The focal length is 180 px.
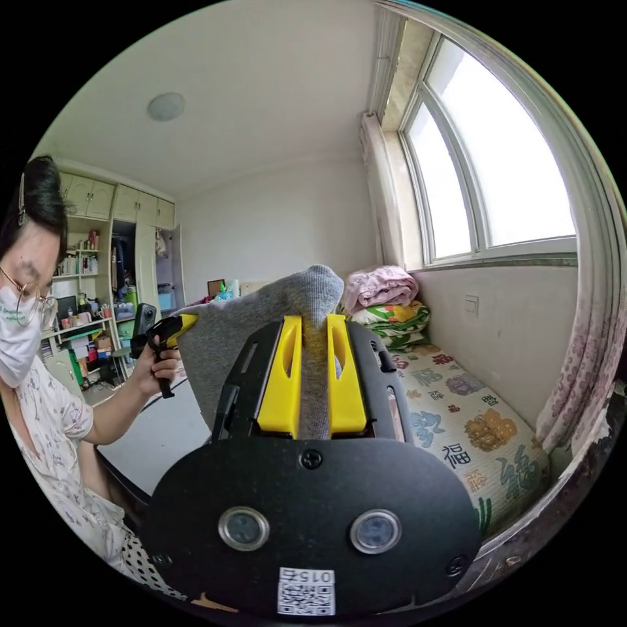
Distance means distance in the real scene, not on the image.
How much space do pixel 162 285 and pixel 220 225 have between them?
154.7 cm

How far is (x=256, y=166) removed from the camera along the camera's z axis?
220.4cm

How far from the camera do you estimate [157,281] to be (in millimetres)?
2549

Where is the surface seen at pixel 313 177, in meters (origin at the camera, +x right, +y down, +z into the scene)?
(0.000, -2.042, 2.174)

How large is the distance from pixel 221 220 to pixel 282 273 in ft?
4.593

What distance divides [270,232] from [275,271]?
1.880 feet

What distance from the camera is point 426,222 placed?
4.696 feet

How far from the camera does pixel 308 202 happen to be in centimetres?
227.2

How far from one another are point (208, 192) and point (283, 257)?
190.8 centimetres

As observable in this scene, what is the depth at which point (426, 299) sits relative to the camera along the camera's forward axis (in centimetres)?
128.2

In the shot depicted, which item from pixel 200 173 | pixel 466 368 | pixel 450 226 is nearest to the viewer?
pixel 466 368

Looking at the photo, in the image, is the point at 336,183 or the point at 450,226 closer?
the point at 450,226

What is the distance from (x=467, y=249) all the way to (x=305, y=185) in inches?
87.26

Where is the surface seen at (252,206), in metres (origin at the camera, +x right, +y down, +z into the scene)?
(-0.925, -1.705, 2.377)

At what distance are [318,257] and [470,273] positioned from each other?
1.929 metres

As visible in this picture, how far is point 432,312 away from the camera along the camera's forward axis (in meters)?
1.217

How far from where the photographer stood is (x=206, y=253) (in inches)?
102.74

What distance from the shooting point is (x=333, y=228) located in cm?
230.6

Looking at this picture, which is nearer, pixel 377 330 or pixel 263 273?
pixel 377 330

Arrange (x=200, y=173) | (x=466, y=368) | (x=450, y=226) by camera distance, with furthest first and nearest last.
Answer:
(x=200, y=173)
(x=450, y=226)
(x=466, y=368)

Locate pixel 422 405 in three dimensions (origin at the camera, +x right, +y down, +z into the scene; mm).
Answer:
(471, 370, 660)

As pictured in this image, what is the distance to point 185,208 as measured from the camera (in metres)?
2.509
